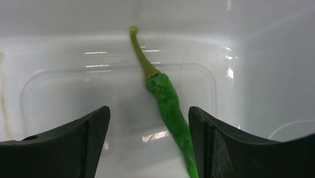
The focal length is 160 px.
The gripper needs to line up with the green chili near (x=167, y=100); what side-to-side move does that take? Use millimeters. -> right by 18
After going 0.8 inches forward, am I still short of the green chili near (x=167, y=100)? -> No.
